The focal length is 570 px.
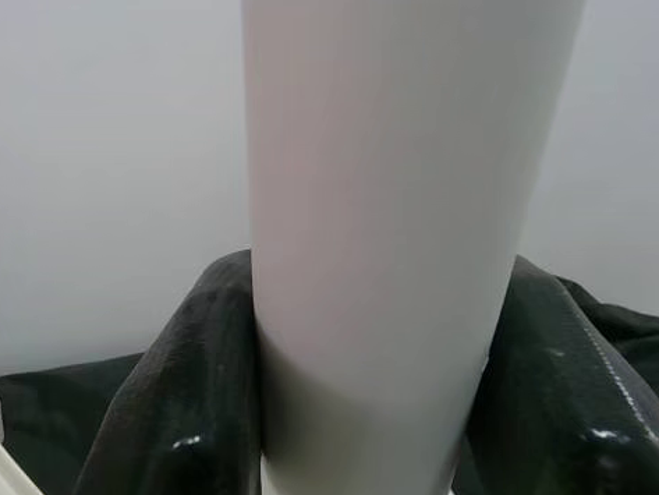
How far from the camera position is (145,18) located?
1.395 ft

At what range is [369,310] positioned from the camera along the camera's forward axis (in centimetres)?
6.0

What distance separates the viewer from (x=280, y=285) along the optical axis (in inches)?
2.52

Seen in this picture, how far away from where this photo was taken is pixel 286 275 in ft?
0.206

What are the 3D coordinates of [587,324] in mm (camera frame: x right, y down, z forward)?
(30, 9, 68)

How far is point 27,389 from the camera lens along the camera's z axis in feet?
1.624

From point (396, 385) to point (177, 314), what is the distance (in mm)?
28

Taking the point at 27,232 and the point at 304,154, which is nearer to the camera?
the point at 304,154

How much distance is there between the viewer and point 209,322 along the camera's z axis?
0.067 metres

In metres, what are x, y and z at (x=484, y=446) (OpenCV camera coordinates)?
(0.019, 0.025, 0.072)

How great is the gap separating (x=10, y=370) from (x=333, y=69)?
54.4cm

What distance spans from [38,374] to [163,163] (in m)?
0.224

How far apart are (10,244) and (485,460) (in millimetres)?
473

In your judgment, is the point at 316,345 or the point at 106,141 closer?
the point at 316,345

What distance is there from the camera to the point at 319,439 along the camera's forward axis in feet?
0.235

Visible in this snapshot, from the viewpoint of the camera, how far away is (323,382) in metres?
0.066

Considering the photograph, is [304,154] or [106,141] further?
[106,141]

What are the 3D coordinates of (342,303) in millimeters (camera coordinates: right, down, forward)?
(1, 6, 61)

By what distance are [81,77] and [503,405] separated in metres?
0.445

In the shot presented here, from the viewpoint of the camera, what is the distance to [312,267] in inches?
2.38
